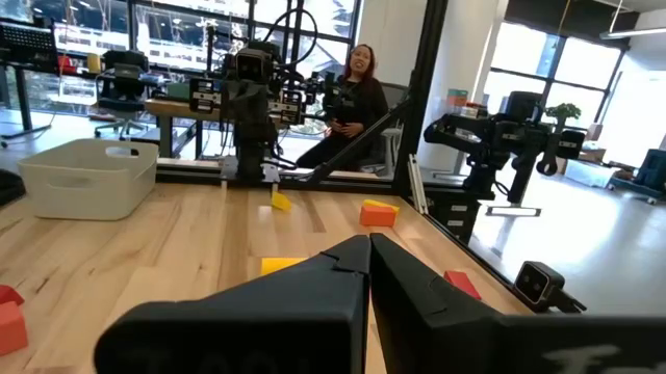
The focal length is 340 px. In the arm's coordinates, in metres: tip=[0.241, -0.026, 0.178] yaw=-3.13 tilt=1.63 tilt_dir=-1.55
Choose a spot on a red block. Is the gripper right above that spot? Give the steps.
Red block: at (10, 295)
Going straight down, the gripper lands: below the image
Gap right in the image ≈ -0.291 m
Gap up in the image ≈ 0.172 m
Image right, in the arm's axes = (cos(yaw), sin(yaw)) = (cos(-3.13), sin(-3.13)) = (-1.000, -0.012)
Image up, in the arm's axes = (-sin(yaw), cos(yaw)) = (0.012, -1.000)
Move = gap right × image right + gap up × image up = -0.291 × (-1.000, -0.012) + 0.172 × (0.012, -1.000) = (0.293, -0.169) m
Goal = tip + move = (0.241, -0.026) + (0.293, -0.169) = (0.534, -0.195) m
Length of the move = √(0.293² + (-0.169)²) = 0.338 m
Lined up (within 0.02 m)? 0.338 ≥ 0.02, so no
